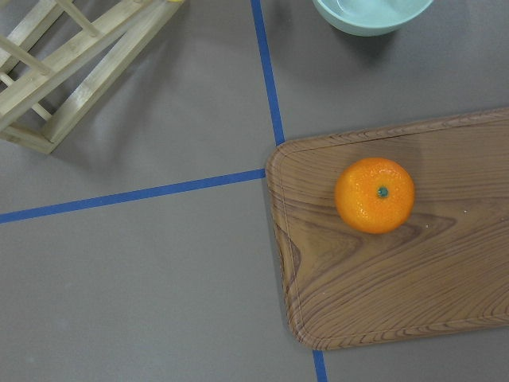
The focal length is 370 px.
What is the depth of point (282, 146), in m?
0.393
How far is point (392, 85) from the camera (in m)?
0.400
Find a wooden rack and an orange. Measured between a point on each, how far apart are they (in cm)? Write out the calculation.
Wooden rack: pixel (71, 72), depth ≈ 35.0 cm
Orange: pixel (373, 195), depth ≈ 32.9 cm
Gap across the image ≈ 30.2 cm
Depth gap = 35.0 - 32.9 = 2.1 cm
Distance = sqrt(gap across the image^2 + depth gap^2) = sqrt(30.2^2 + 2.1^2) = 30.3 cm
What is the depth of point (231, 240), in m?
0.395
